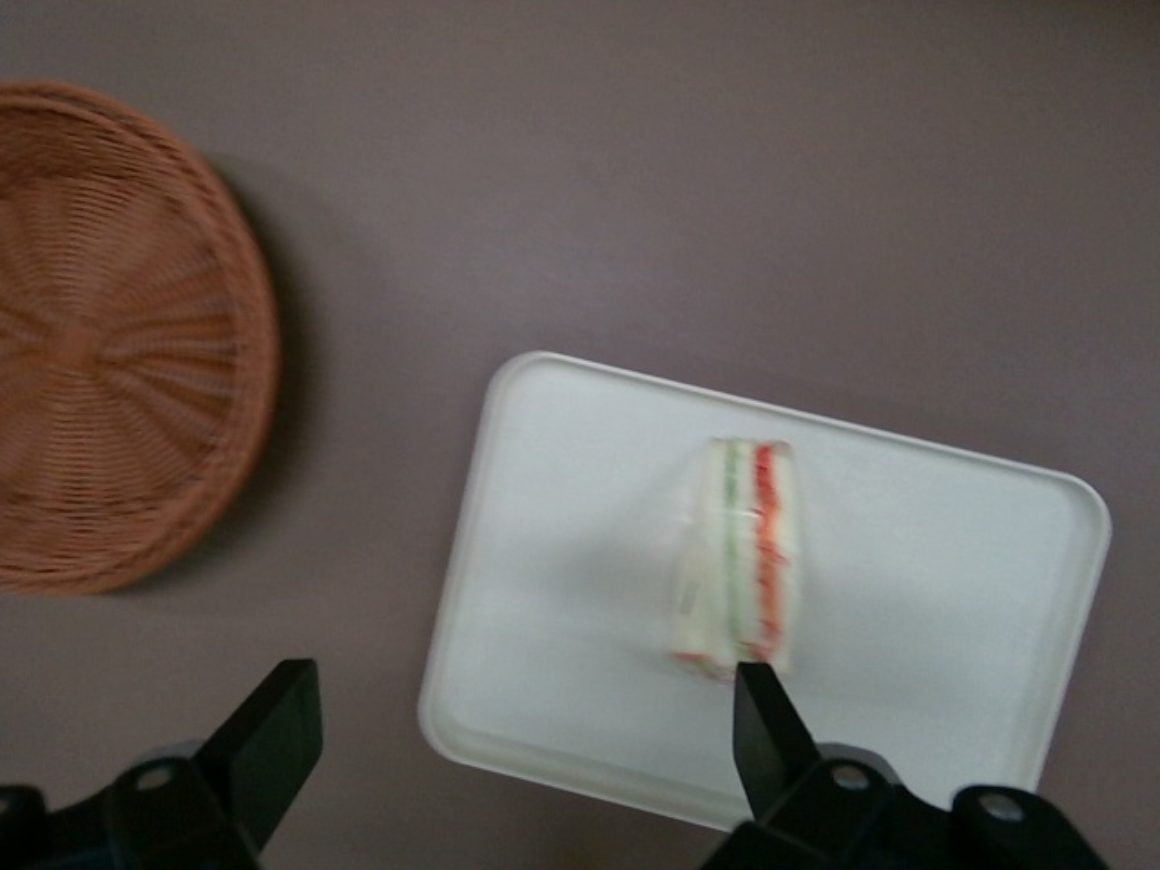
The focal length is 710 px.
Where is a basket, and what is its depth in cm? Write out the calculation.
Position in the image: (109, 336)
Endpoints: (140, 115), (140, 579)
Span in the image = 579 - 115 = 464 px
Actual span: about 26.0 cm
Depth = focal length * actual span / span in the image = 710 * 26.0 / 464 = 39.8 cm
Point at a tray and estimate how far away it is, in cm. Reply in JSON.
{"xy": [943, 599], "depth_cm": 43.0}
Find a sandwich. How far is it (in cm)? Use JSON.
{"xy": [734, 553], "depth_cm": 37.4}
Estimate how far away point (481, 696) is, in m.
0.45
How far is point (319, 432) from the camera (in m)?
0.45
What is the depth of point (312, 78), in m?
0.44
